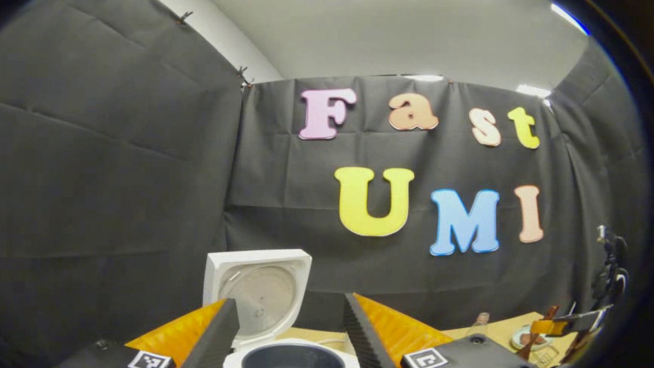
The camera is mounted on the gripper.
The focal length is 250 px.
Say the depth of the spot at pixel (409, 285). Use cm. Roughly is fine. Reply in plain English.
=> Relative to the camera, the spot at pixel (409, 285) sits at a depth of 89 cm.
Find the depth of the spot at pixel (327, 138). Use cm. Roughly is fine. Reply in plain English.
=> The depth of the spot at pixel (327, 138) is 118 cm.
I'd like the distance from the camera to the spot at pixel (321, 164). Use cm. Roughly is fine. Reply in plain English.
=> From the lens, the spot at pixel (321, 164) is about 113 cm away.
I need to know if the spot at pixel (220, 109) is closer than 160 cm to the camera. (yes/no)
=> yes
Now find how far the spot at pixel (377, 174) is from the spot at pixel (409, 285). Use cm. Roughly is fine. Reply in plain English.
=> Measured in 3D, the distance from the spot at pixel (409, 285) to the spot at pixel (377, 174) is 57 cm.
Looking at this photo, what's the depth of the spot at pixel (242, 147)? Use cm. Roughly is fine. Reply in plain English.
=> The spot at pixel (242, 147) is at a depth of 122 cm.
